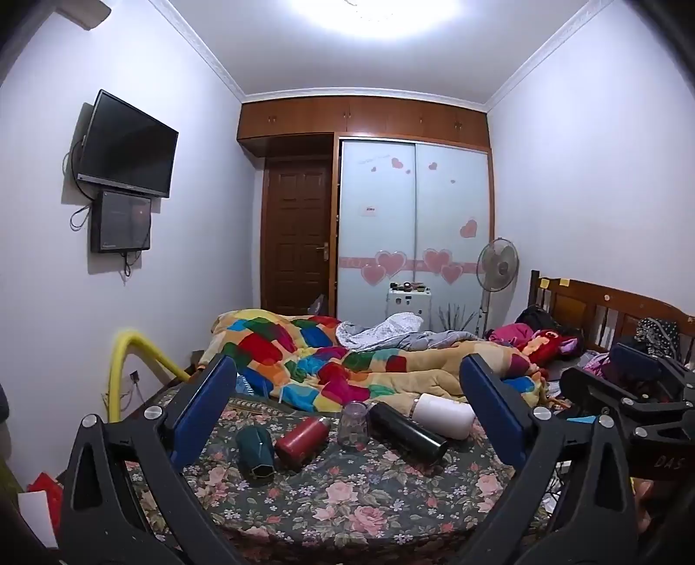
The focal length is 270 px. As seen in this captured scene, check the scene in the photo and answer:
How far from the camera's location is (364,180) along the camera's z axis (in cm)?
236.5

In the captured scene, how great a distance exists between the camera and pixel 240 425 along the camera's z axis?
1.758 ft

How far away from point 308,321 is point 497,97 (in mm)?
2636

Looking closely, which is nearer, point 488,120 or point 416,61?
point 416,61

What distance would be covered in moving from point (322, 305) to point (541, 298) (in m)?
2.127

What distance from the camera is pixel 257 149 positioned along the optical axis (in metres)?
2.666

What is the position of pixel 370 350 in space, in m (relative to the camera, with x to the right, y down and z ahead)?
(0.098, 0.308, 1.153)

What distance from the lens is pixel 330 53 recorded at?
1563 millimetres

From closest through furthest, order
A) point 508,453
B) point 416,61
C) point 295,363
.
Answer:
point 508,453
point 295,363
point 416,61

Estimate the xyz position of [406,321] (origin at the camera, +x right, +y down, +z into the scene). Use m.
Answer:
(0.302, 0.213, 1.353)

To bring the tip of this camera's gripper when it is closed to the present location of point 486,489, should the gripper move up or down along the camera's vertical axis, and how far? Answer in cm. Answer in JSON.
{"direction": "down", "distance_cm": 34.9}

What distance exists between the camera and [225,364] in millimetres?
103

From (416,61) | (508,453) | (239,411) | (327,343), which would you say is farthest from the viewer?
(416,61)

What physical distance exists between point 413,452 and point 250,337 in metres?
0.777

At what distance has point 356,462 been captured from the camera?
439 millimetres

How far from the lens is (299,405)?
0.776 metres

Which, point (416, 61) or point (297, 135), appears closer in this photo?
point (416, 61)

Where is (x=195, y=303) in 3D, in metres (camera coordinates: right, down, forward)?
(-1.198, 0.179, 1.839)

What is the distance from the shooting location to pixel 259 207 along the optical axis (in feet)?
9.961

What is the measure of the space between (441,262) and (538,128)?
1.516 m

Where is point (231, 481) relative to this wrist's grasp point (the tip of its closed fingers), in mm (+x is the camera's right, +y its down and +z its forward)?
(-217, 339, 226)

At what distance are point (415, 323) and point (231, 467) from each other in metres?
1.139

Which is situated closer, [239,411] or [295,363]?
[239,411]

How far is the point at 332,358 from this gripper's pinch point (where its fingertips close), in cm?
96.4

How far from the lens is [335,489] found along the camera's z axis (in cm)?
36.8

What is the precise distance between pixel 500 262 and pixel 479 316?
1.783 ft

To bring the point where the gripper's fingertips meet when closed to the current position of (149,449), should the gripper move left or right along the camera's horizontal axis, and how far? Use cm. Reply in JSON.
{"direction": "left", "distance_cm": 5.8}
